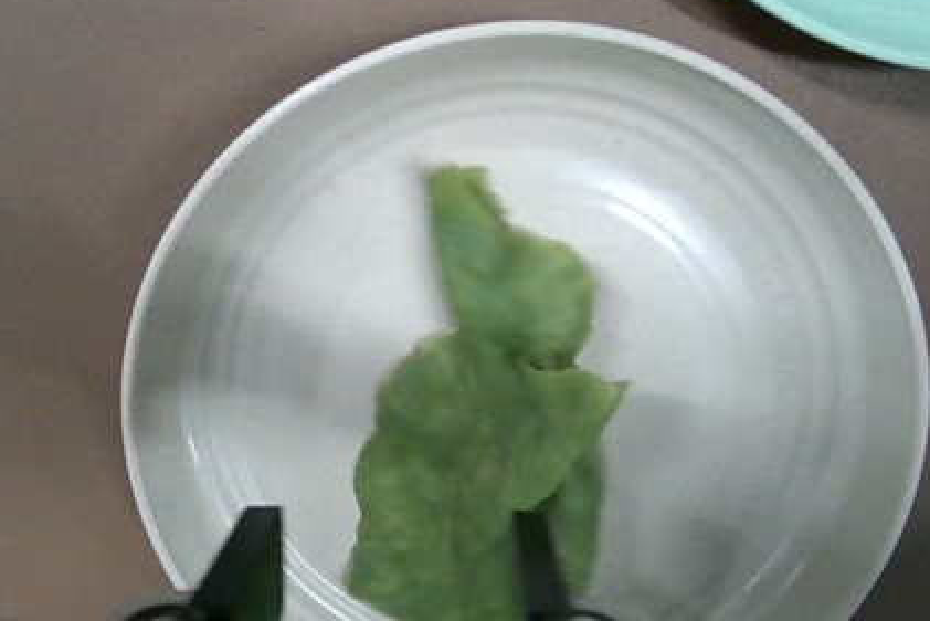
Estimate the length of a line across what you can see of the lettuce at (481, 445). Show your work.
True span ≈ 5.9 cm
Edge pixels: (374, 420), (602, 474)
Span in pixels = √((602 − 374)² + (474 − 420)²) = 234 px
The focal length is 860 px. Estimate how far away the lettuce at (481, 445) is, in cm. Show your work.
Depth = focal length × true span ÷ span in pixels = 860 × 5.9 ÷ 234 = 21.7 cm
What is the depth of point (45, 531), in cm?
24.4
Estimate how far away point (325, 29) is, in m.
0.212
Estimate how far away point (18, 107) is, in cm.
21.8
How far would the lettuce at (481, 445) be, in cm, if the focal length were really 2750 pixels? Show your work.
Depth = focal length × true span ÷ span in pixels = 2750 × 5.9 ÷ 234 = 69.3 cm
